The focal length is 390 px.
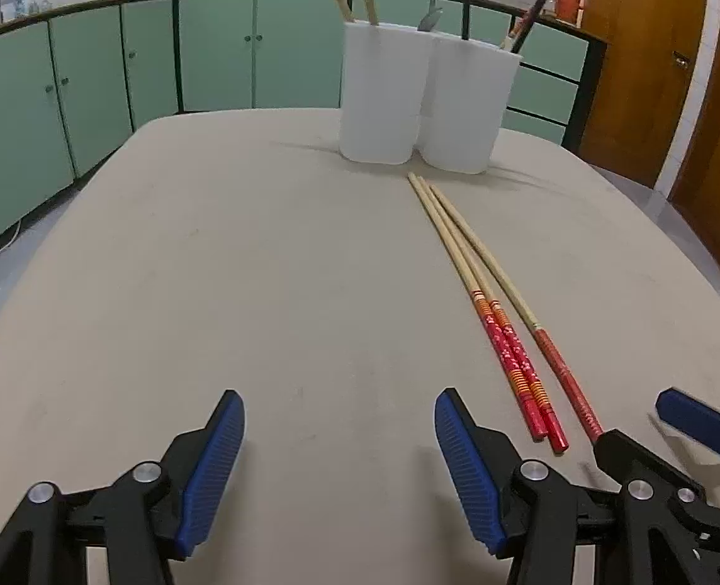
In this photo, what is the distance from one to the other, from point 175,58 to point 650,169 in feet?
9.968

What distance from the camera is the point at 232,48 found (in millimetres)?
1586

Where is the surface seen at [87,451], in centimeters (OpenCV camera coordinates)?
(-10.7, 6.3, 11.5)

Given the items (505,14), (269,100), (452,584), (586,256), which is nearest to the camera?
(452,584)

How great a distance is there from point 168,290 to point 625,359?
0.851ft

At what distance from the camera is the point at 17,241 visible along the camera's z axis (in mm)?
957

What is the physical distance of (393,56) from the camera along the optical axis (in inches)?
10.11

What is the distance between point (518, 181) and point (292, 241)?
239mm

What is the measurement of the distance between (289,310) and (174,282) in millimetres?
68

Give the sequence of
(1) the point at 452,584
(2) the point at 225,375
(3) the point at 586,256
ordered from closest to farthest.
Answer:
(1) the point at 452,584, (2) the point at 225,375, (3) the point at 586,256

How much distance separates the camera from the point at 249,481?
0.396 feet

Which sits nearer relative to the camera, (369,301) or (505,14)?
(369,301)

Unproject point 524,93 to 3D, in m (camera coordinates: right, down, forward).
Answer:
(0.773, -0.917, 1.499)

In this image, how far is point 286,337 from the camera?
0.565ft

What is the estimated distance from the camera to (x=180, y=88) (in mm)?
1759

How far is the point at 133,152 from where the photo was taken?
317 millimetres

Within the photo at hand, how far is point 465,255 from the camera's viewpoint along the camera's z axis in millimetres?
232

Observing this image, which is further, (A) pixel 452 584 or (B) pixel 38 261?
(B) pixel 38 261

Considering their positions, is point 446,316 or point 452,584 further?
point 446,316

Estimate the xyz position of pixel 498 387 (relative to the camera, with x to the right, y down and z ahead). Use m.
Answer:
(0.063, 0.043, 0.164)

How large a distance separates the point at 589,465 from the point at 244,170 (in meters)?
0.306

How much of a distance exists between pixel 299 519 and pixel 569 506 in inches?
3.45

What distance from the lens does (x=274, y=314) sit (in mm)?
182
